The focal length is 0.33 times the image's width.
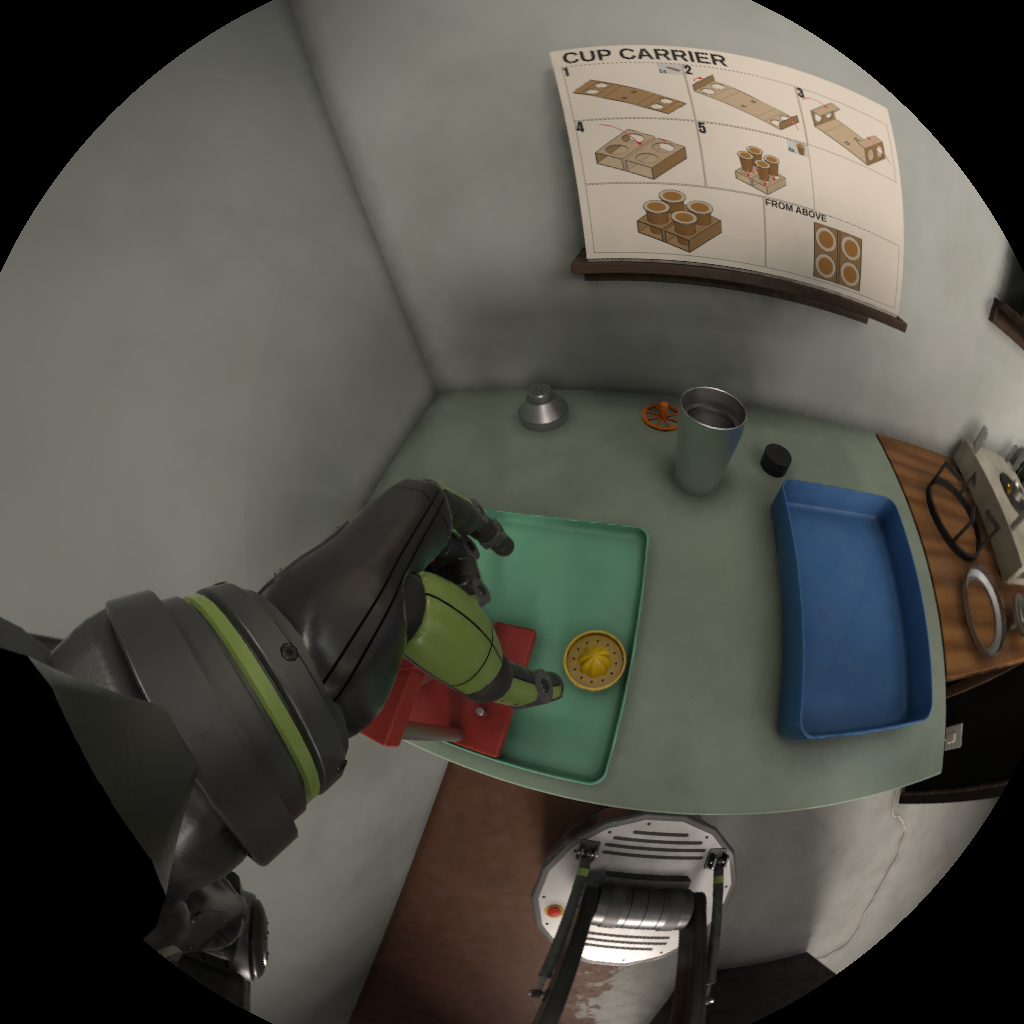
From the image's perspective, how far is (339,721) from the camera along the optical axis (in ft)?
0.193

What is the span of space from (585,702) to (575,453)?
33.9 cm

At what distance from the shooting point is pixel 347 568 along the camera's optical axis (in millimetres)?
78

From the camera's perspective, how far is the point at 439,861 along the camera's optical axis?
673mm

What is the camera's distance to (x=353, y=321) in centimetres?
43.5

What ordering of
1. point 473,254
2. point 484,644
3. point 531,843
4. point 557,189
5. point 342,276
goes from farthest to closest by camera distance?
point 531,843 > point 473,254 > point 342,276 > point 557,189 > point 484,644

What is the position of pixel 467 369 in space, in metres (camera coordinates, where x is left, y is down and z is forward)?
(0.087, -0.279, 0.625)

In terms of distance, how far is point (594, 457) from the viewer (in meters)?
0.479

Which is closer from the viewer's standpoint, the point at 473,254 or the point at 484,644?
the point at 484,644

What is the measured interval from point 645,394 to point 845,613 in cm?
46.7

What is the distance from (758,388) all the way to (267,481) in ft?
2.484

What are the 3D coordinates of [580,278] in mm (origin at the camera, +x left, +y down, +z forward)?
(-102, -348, 419)

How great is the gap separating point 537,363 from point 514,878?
140.2 cm

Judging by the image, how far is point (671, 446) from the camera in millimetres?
461

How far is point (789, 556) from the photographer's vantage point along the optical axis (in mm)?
284

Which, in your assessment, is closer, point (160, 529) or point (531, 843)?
point (160, 529)

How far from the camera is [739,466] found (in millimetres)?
412

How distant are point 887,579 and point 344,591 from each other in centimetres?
56.5

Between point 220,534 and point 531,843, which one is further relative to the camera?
point 531,843

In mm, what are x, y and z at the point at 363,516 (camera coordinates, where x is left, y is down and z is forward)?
(49, 1, 106)

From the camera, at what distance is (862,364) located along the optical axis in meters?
0.310

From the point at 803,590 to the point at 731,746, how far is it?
19.4cm

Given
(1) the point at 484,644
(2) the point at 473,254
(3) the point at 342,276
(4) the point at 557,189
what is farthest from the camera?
(2) the point at 473,254
